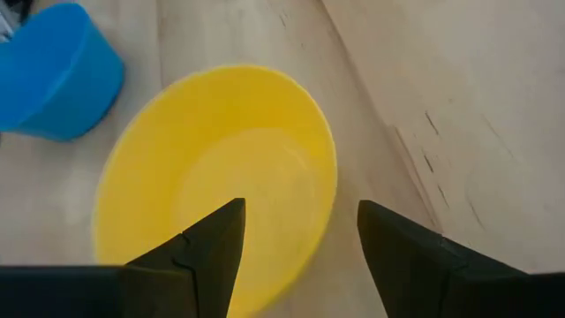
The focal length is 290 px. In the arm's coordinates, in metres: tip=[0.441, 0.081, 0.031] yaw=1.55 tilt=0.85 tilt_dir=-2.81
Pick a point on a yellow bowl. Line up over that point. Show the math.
Yellow bowl: pixel (226, 140)
Where the gripper would land: (330, 230)
Gap right in the image ≈ -0.058 m
Gap up in the image ≈ 0.056 m
Image right, in the arm's axes = (cos(yaw), sin(yaw)) = (cos(1.55), sin(1.55)) = (0.021, 1.000)
Image up, in the arm's axes = (-sin(yaw), cos(yaw)) = (-1.000, 0.021)
Move = gap right × image right + gap up × image up = -0.058 × (0.021, 1.000) + 0.056 × (-1.000, 0.021) = (-0.057, -0.057) m
Target = tip + move = (0.441, 0.081) + (-0.057, -0.057) = (0.384, 0.024) m
Length of the move = √((-0.057)² + (-0.057)²) = 0.081 m
Lined up before moving (within 0.02 m)? 0.081 ≥ 0.02, so no
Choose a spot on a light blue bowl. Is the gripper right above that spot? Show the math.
Light blue bowl: pixel (57, 38)
Where the gripper would land: (330, 230)
Gap right in the image ≈ -0.234 m
Gap up in the image ≈ 0.184 m
Image right, in the arm's axes = (cos(yaw), sin(yaw)) = (cos(1.55), sin(1.55)) = (0.021, 1.000)
Image up, in the arm's axes = (-sin(yaw), cos(yaw)) = (-1.000, 0.021)
Move = gap right × image right + gap up × image up = -0.234 × (0.021, 1.000) + 0.184 × (-1.000, 0.021) = (-0.189, -0.230) m
Target = tip + move = (0.441, 0.081) + (-0.189, -0.230) = (0.252, -0.149) m
Length of the move = √((-0.189)² + (-0.230)²) = 0.298 m
Lined up (within 0.02 m)? 0.298 ≥ 0.02, so no
